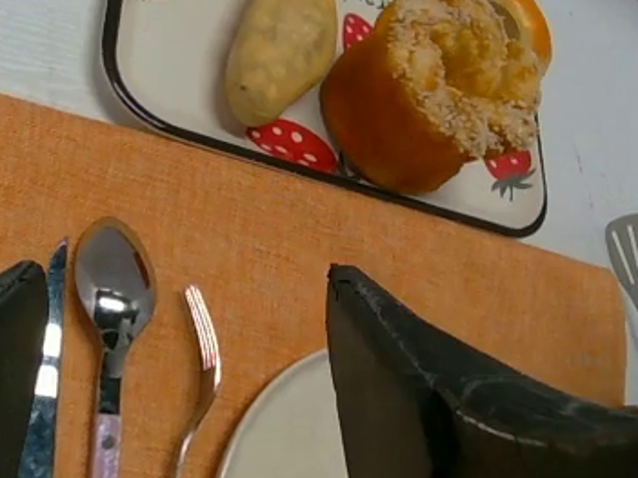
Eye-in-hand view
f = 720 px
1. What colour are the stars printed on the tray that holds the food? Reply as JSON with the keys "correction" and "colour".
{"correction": "The tray is printed with strawberries, not stars.", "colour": "red"}
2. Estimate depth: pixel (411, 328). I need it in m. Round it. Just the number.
0.11
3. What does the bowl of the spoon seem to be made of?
Shiny metal
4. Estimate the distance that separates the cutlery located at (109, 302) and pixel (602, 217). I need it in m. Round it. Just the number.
0.45
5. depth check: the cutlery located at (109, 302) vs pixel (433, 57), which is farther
pixel (433, 57)
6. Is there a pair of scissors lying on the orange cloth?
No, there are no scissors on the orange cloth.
